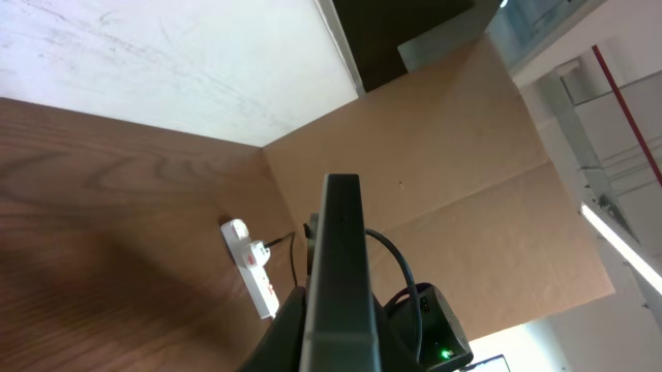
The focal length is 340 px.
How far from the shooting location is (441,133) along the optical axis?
0.991 m

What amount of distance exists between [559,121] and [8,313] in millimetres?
3772

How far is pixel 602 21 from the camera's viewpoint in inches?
88.83

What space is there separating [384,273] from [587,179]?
9.856 ft

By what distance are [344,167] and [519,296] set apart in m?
0.629

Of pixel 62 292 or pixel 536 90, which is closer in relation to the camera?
pixel 62 292

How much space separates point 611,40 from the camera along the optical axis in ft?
8.278

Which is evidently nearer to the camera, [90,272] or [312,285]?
[312,285]

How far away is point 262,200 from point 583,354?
3.543 metres

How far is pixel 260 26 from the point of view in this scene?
0.457 meters

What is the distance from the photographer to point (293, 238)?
1.024 metres

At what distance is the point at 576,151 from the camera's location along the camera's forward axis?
3027 mm

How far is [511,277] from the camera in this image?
0.958 metres

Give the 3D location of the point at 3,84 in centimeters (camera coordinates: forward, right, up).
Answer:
(35.5, -35.2, 10.9)

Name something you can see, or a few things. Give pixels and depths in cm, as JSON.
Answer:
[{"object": "cardboard panel", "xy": [456, 166], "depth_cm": 98.5}]

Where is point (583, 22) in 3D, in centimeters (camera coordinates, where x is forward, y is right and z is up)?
(218.2, 163.8, 108.0)

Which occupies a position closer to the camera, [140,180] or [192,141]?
[140,180]

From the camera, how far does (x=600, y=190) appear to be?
2.924 meters
